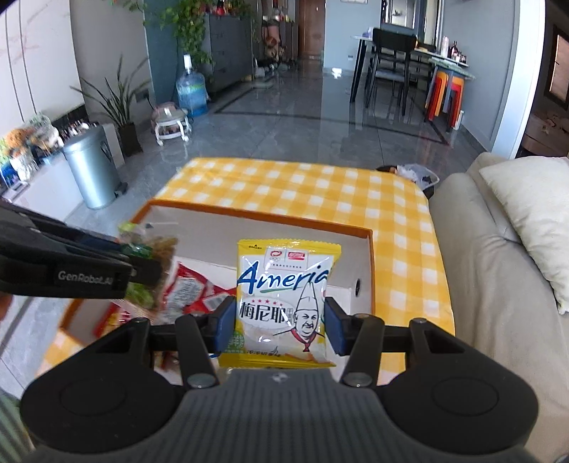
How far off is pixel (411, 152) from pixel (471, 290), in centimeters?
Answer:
Approx. 147.9 cm.
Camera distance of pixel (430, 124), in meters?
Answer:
Approx. 2.101 m.
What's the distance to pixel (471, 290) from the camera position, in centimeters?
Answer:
Approx. 45.0 cm.
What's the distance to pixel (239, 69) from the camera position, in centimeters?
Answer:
Approx. 271.6 cm.
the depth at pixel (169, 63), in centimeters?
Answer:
Approx. 191.9 cm.
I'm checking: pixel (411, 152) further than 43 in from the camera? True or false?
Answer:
True.
